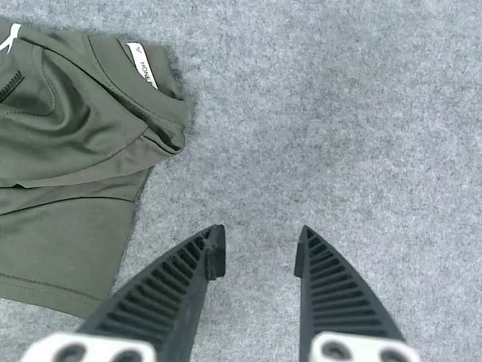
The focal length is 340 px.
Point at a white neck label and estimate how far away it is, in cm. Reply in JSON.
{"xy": [144, 63], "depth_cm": 25.8}
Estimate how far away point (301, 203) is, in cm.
30.9
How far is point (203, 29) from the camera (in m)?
0.281
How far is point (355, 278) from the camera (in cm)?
10.0
